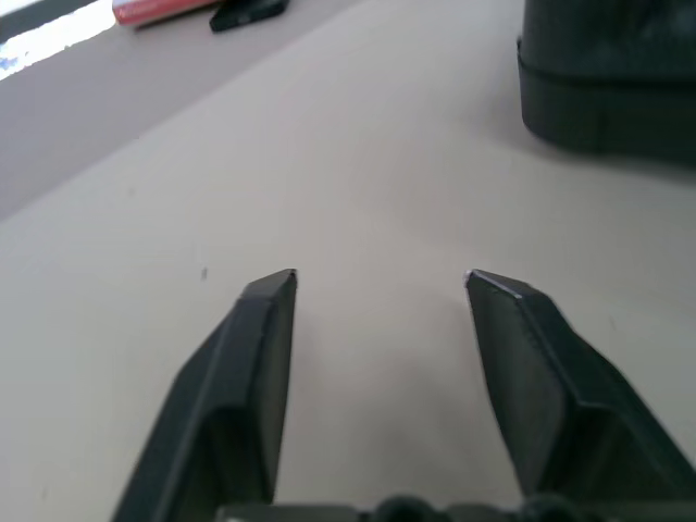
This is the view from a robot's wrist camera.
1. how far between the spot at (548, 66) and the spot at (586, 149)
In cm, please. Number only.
3.1
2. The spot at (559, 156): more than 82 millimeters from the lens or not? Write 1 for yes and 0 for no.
1
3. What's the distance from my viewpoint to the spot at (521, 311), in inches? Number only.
2.9
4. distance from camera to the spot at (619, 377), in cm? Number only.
6.3
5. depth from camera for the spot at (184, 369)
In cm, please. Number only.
6.6
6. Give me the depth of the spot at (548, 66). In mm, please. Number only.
146
